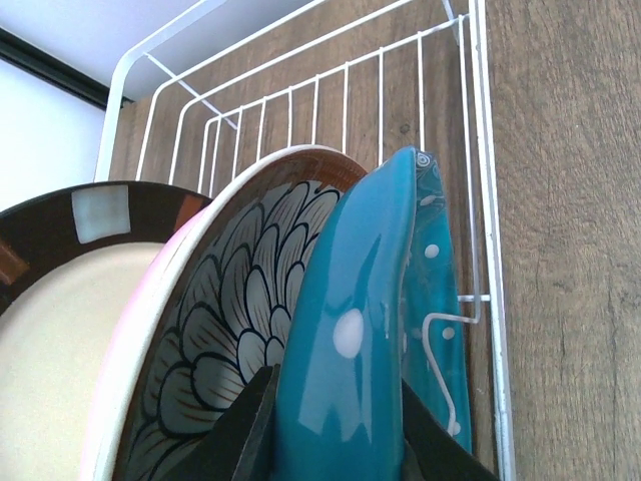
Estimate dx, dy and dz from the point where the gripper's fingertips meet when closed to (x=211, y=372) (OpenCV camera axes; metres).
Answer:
(-0.035, 0.005, 0.025)

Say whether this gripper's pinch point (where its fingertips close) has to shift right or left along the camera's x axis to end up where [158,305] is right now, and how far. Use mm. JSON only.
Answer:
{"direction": "left", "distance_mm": 37}

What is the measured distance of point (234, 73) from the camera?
1.453ft

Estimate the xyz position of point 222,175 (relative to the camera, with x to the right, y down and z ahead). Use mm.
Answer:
(-107, -71, 411)

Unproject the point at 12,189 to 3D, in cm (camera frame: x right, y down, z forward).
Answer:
(-43.8, -7.6, 54.4)

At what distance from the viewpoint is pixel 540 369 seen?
214mm

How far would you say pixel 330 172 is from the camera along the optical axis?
15.5 cm

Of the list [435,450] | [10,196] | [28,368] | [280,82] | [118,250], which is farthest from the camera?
[10,196]

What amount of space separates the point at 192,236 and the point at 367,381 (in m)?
0.057

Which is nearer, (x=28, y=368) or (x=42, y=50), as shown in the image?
(x=28, y=368)

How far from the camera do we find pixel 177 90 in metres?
0.507

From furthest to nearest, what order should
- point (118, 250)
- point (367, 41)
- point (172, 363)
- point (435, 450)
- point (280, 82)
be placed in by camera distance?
point (280, 82), point (367, 41), point (118, 250), point (172, 363), point (435, 450)

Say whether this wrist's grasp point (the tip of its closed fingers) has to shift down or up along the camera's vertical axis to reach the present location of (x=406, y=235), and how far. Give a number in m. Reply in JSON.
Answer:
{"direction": "up", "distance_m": 0.037}

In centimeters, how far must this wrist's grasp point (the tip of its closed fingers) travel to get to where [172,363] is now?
4.3

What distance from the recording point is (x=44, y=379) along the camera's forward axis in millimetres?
183

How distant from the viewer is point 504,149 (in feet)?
0.823

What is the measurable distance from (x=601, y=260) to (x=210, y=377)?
0.207m

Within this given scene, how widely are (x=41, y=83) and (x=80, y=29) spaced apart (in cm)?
12.7

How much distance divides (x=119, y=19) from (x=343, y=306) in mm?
582

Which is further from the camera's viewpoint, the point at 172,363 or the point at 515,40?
the point at 515,40

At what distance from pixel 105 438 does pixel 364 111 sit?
300 millimetres

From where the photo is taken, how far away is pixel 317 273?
0.092m

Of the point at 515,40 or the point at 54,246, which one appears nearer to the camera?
the point at 54,246

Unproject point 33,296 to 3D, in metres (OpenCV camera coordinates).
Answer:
(-0.136, 0.024, 0.181)

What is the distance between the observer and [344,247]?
9.2cm

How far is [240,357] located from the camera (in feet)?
0.434

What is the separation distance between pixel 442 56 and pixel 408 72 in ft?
0.091
